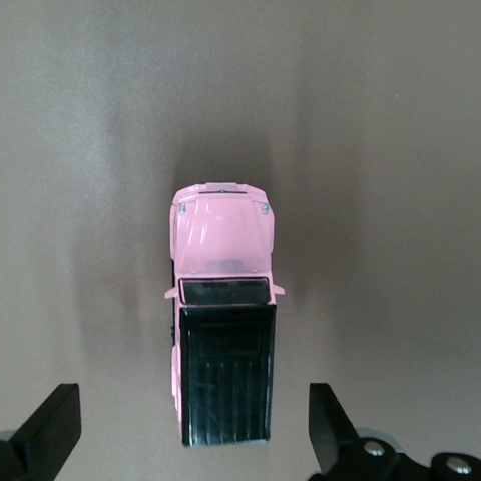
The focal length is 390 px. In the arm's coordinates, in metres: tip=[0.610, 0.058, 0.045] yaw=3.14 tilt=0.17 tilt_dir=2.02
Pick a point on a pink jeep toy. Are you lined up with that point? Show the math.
Pink jeep toy: at (223, 291)
Going straight down, the gripper lands at: (195, 391)
Offset right in the picture ≈ 0.013 m
Offset up in the picture ≈ 0.046 m
Picture right, in the arm's axes = (cos(yaw), sin(yaw)) = (cos(3.14), sin(3.14)) = (-1.000, 0.002)
Picture up, in the arm's axes = (-sin(yaw), cos(yaw)) = (-0.002, -1.000)
Move = offset right * picture right + offset up * picture up = 0.013 * (-1.000, 0.002) + 0.046 * (-0.002, -1.000) = (-0.013, -0.046) m
New position = tip + move = (0.610, 0.058) + (-0.013, -0.046) = (0.597, 0.012) m
Length of the move = sqrt((-0.013)^2 + (-0.046)^2) = 0.048 m
Lined up (within 0.02 m)? 0.048 >= 0.02, so no
